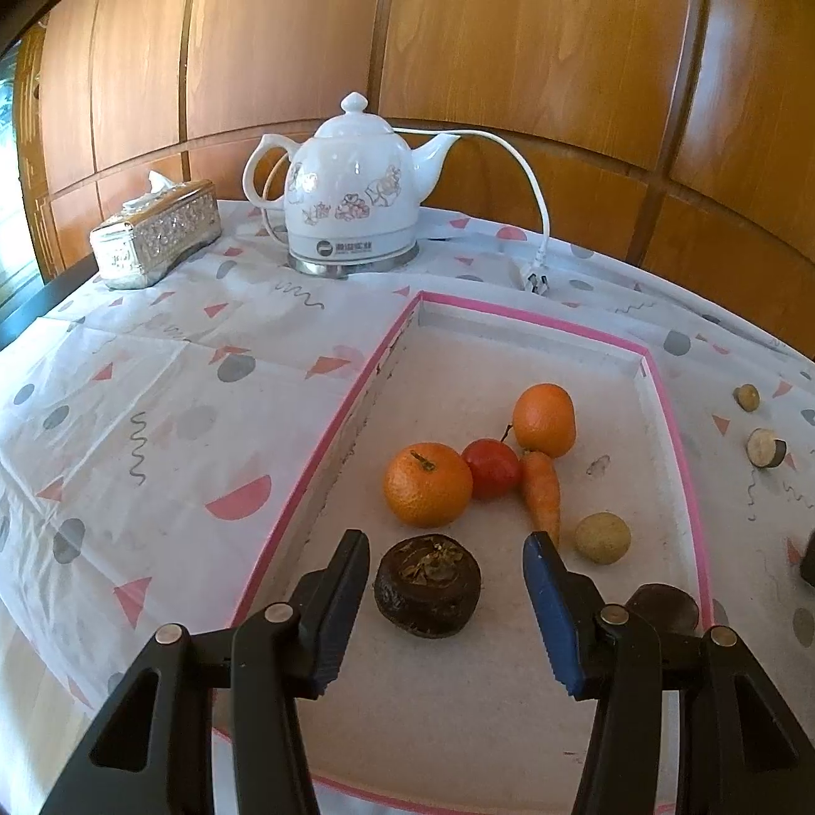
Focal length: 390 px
(1) Width across the dark dried fruit seen at x=427, y=587, please.
Solution: 4.0cm.
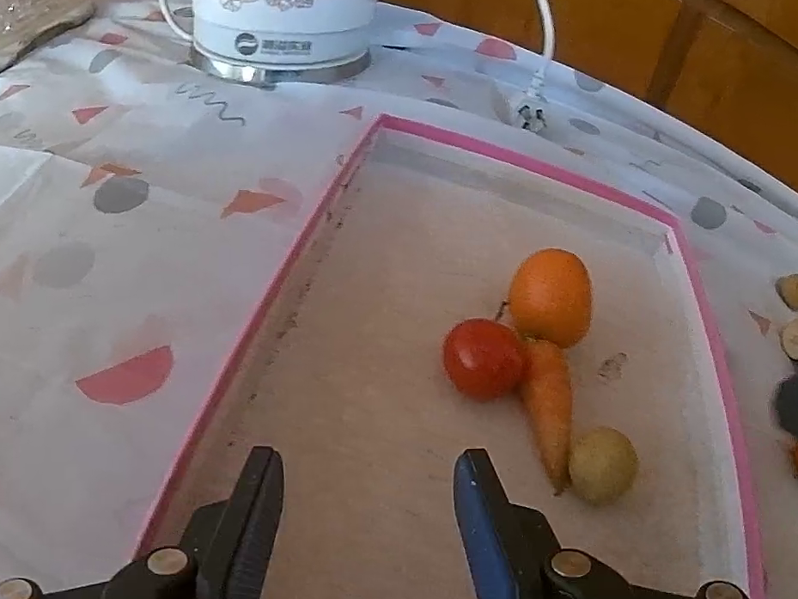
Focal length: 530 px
(2) Width across the red tomato, please.
Solution: 3.1cm.
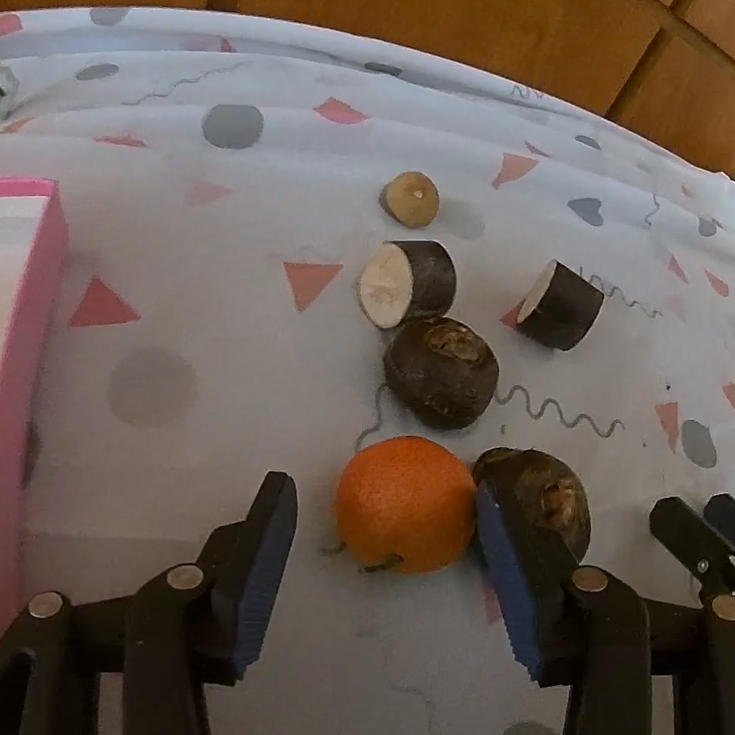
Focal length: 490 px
(3) Width across the small brown ball, please.
Solution: 2.9cm.
